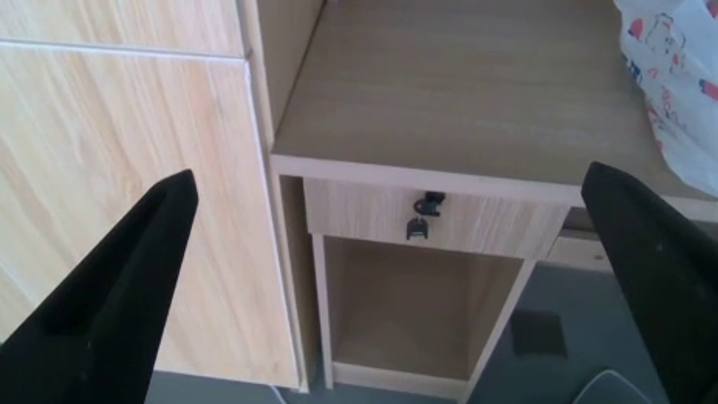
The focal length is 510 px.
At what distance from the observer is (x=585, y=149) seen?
1.761 ft

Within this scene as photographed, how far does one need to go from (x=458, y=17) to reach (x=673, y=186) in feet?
1.145

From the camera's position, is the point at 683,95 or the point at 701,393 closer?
the point at 701,393

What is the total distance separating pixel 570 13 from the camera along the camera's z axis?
0.708 meters

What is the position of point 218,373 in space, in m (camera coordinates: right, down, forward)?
(-0.272, 0.336, 0.967)

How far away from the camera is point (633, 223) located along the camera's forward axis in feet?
0.367

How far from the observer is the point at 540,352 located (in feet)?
3.642

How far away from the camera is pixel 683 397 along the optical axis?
0.311 ft

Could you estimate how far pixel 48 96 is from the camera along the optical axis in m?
0.485

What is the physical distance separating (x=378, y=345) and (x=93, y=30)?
2.521ft

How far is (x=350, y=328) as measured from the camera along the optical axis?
1019 mm

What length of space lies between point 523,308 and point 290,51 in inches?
34.41

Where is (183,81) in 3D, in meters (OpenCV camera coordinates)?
(-0.161, -0.110, 0.456)

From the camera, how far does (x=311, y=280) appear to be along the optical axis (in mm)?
810

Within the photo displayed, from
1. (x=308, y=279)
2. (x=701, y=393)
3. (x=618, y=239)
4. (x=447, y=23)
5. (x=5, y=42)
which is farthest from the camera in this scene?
(x=308, y=279)

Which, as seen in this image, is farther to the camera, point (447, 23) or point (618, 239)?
point (447, 23)

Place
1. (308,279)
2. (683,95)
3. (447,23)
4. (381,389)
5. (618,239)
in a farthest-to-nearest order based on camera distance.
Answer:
1. (381,389)
2. (308,279)
3. (447,23)
4. (683,95)
5. (618,239)

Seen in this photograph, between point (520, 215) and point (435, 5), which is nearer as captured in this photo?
point (520, 215)

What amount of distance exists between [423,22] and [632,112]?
283 millimetres

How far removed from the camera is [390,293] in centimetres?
106.9

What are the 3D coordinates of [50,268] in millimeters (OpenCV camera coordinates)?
(-466, 101, 740)

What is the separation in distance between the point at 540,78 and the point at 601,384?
2.529ft

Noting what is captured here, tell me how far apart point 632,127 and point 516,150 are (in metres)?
0.141
